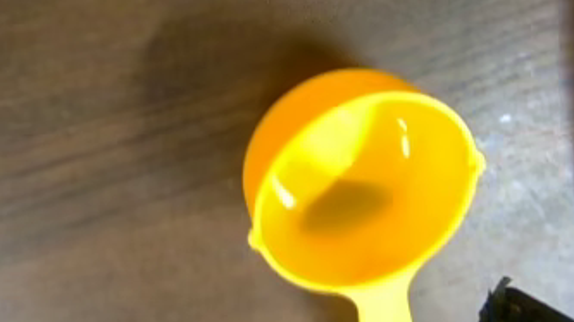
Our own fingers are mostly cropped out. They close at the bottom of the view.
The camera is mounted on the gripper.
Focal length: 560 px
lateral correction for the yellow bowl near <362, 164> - right
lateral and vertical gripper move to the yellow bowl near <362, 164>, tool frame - 4 cm right, then 2 cm down
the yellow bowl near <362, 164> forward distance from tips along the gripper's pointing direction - 8 cm
